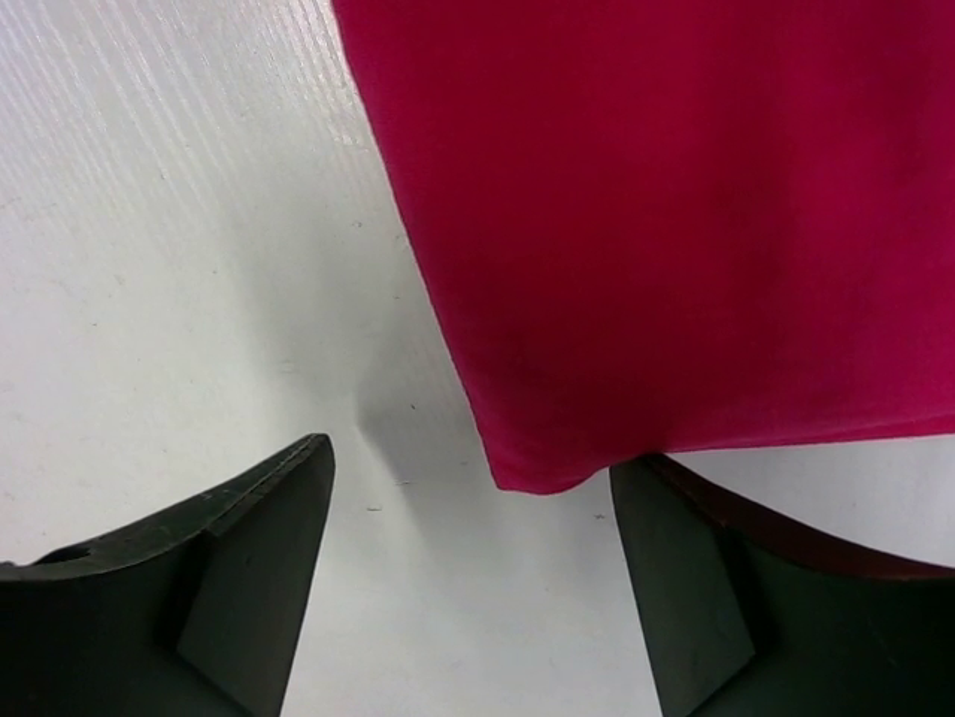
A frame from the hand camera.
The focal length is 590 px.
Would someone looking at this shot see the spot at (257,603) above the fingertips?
No

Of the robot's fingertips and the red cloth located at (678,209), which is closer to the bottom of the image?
The robot's fingertips

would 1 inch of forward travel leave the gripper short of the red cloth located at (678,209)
No

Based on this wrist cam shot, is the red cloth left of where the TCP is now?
No

